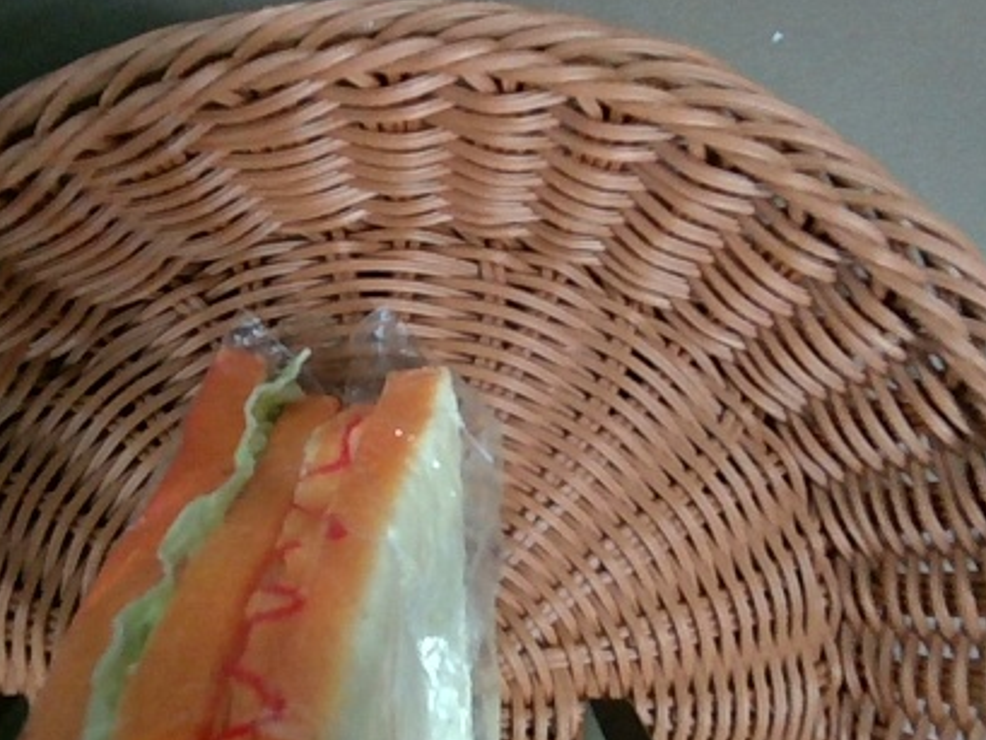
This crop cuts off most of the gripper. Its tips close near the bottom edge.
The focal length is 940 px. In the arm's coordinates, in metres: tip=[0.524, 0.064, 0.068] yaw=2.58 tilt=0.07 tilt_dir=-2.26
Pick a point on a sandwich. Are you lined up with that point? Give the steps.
Sandwich: at (261, 673)
Going straight down, the gripper lands at: (315, 716)
Gap right in the image ~ -0.003 m
Gap up in the image ~ 0.024 m
Image right, in the arm's axes = (cos(yaw), sin(yaw)) = (cos(2.58), sin(2.58)) = (-0.846, 0.533)
Image up, in the arm's axes = (-sin(yaw), cos(yaw)) = (-0.533, -0.846)
Move = gap right * image right + gap up * image up = -0.003 * (-0.846, 0.533) + 0.024 * (-0.533, -0.846) = (-0.010, -0.022) m
Target = tip + move = (0.524, 0.064) + (-0.010, -0.022) = (0.514, 0.042) m
Distance to move = sqrt((-0.010)**2 + (-0.022)**2) = 0.024 m
Lined up (within 0.02 m)? 0.024 >= 0.02, so no
